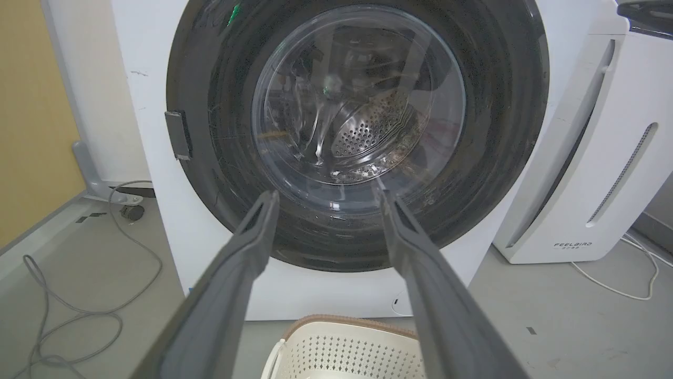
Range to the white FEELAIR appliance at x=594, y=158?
About 59.8 cm.

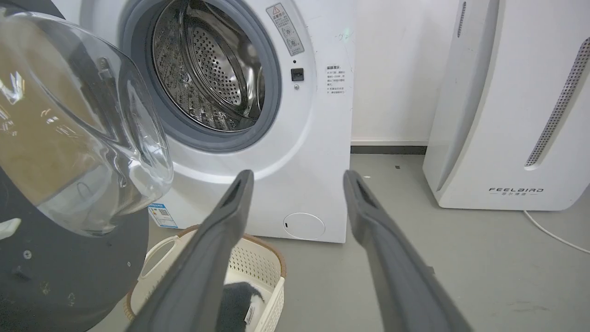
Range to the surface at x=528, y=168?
About 56.3 cm.

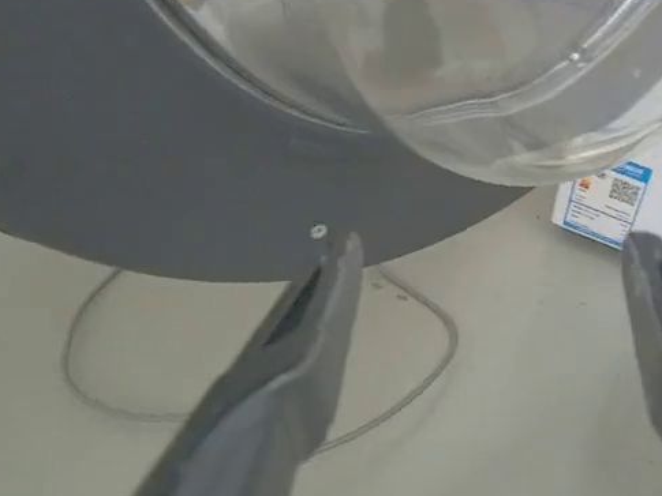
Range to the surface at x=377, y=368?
About 62.0 cm.

